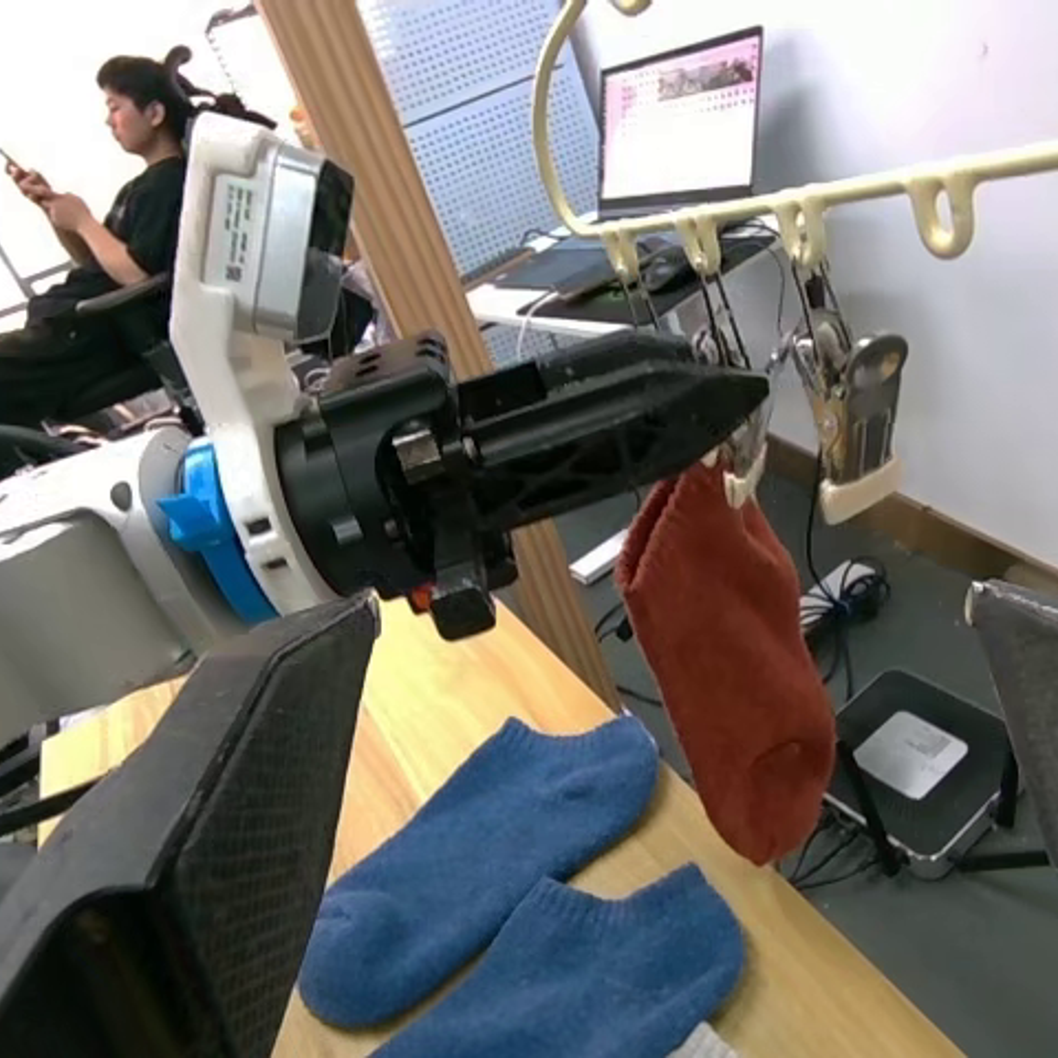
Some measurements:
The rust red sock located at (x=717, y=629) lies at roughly 0.298 m from the camera.
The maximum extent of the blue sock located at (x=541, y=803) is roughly 0.189 m.
